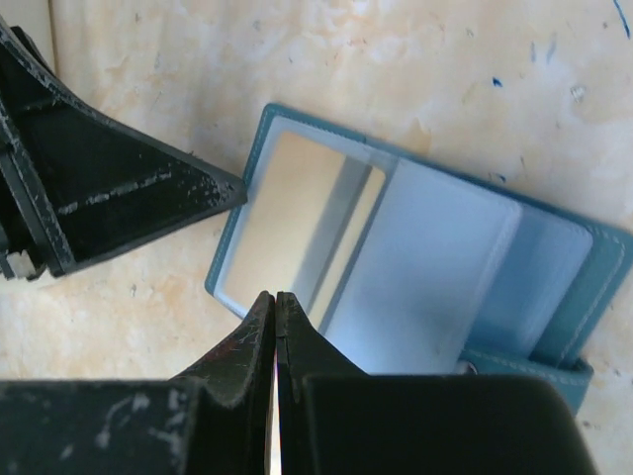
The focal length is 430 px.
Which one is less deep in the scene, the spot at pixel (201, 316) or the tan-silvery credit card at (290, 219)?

The tan-silvery credit card at (290, 219)

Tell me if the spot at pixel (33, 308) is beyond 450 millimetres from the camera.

No

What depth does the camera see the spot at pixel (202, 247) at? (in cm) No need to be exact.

24 centimetres

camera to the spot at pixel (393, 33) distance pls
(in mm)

178 millimetres

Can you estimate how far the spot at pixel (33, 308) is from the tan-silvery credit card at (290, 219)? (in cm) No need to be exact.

29 centimetres

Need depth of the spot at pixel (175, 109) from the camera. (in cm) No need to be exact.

25 centimetres

